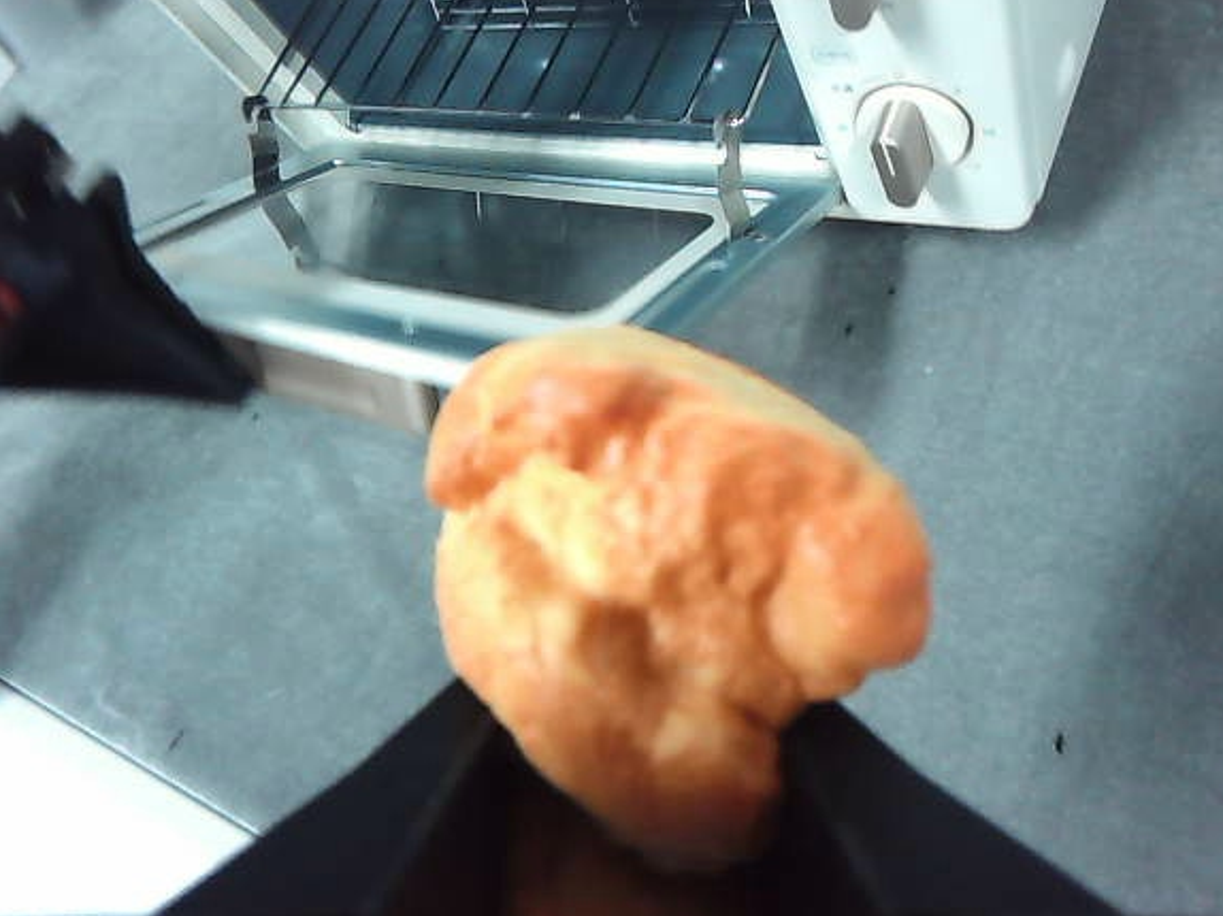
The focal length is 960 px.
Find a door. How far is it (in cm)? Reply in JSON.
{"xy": [461, 271], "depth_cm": 47.6}
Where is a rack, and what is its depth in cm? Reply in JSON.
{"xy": [548, 35], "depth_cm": 49.5}
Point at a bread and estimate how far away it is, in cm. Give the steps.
Position in the image: (674, 580)
Edge pixels: (456, 391), (806, 702)
Size in pixels = sqrt((806 - 456)**2 + (702 - 391)**2) = 468 px
Physical size ~ 4.6 cm
Depth = focal length * physical size / size in pixels = 960 * 4.6 / 468 = 9.4 cm
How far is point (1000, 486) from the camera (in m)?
0.325
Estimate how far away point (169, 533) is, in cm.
47.7
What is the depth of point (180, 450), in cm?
50.1
